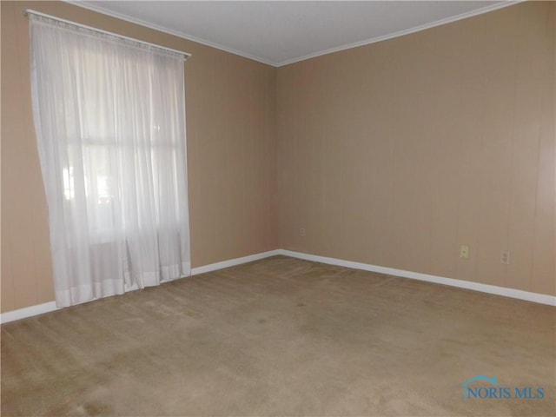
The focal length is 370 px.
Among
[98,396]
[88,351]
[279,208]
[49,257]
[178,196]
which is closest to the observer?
[98,396]

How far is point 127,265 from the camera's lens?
3818 mm

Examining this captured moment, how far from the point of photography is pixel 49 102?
126 inches

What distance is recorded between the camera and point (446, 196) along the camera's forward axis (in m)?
3.99

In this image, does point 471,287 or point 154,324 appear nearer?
point 154,324

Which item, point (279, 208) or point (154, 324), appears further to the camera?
point (279, 208)

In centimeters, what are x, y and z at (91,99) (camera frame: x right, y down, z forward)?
(-174, -102, 348)

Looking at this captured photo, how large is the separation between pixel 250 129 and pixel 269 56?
1.01m

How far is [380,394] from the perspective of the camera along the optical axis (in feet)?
6.79

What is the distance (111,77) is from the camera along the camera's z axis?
358 centimetres

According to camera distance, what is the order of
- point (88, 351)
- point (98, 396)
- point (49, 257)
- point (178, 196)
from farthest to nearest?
point (178, 196) > point (49, 257) > point (88, 351) > point (98, 396)

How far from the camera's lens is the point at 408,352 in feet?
8.38

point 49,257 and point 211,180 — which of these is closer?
point 49,257

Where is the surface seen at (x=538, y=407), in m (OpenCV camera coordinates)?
(1.37, 1.04, 1.96)

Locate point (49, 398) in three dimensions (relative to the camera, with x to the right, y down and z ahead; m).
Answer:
(-1.26, 1.05, 2.06)

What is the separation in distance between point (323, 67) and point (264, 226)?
91.5 inches

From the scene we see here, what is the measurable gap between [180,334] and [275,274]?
181 centimetres

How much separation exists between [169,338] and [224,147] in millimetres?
2654

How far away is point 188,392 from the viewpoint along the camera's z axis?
212cm

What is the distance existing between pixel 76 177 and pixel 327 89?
317 cm

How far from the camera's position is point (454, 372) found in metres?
2.30

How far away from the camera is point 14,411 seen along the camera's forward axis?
6.40 feet

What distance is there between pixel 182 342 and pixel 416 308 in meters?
2.05
